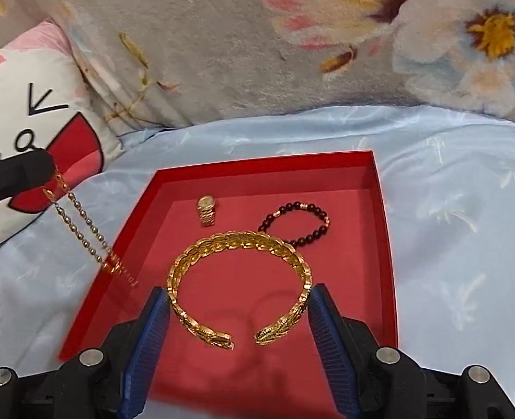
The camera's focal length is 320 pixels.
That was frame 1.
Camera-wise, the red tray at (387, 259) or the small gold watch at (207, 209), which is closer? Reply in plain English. I'd say the red tray.
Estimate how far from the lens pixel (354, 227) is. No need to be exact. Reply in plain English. Roughly 300 mm.
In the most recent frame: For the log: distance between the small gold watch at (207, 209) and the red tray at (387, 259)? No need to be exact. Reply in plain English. Close to 199 mm.
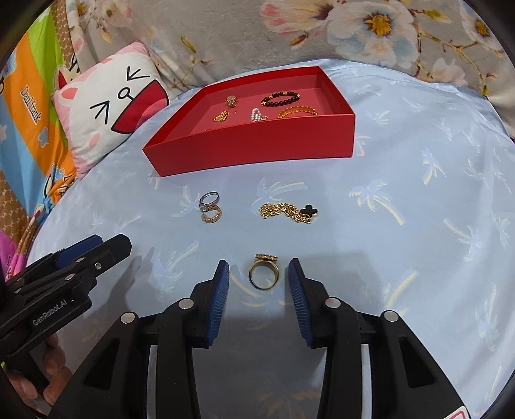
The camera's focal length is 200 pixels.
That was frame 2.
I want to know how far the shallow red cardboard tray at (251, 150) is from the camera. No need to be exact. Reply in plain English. The camera is 198 mm from the shallow red cardboard tray at (251, 150).
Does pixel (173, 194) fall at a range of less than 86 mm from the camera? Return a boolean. false
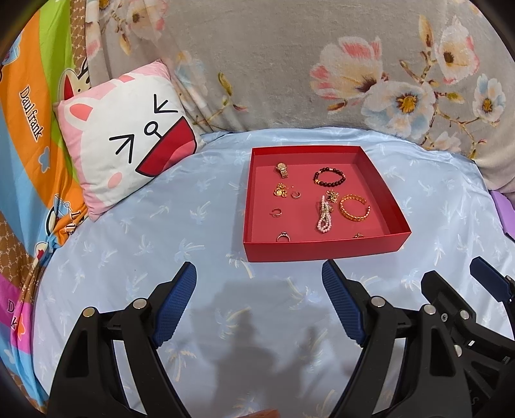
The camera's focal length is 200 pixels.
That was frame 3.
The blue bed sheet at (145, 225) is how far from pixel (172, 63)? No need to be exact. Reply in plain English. About 462 mm, straight-line.
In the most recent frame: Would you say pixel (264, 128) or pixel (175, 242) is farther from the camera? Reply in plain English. It's pixel (264, 128).
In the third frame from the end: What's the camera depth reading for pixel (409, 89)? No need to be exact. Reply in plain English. Maybe 353 mm.
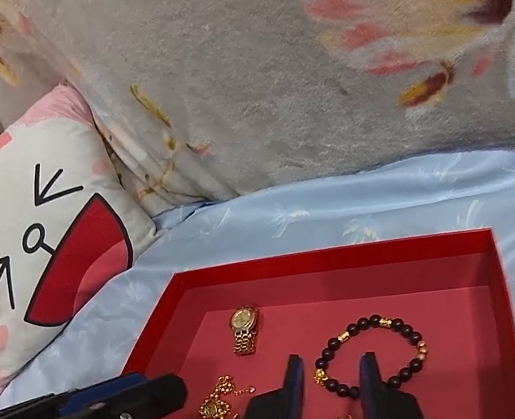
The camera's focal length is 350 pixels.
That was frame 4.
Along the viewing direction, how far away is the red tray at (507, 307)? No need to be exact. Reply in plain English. Maybe 129 mm.
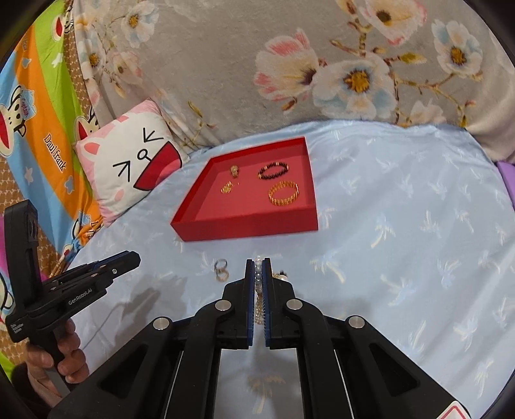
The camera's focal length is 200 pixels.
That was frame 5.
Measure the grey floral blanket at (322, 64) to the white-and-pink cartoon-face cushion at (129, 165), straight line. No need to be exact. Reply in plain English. 602 mm or so.
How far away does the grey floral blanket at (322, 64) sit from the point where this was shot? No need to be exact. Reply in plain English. Maybe 350 mm.
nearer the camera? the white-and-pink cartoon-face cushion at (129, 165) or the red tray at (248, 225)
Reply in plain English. The red tray is closer to the camera.
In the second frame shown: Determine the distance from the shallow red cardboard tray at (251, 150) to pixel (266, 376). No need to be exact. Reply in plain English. 194 mm
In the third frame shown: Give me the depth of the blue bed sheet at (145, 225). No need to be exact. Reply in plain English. I'd estimate 339 mm.
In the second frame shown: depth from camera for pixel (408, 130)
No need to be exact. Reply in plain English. About 187 mm from the camera.
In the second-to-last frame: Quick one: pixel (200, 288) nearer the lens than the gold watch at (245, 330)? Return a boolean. false
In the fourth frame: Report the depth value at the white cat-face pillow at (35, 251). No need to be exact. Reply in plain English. I'd estimate 385 mm.
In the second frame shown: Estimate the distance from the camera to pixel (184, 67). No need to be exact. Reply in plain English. It's roughly 441 mm from the lens.
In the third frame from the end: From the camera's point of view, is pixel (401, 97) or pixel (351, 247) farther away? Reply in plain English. Pixel (401, 97) is the more distant one.
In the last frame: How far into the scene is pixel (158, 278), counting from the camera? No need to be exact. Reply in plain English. Close to 297 mm.
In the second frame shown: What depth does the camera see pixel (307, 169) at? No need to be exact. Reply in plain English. I'd estimate 186 mm.
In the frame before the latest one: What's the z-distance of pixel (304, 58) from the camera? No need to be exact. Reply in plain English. About 277 mm.
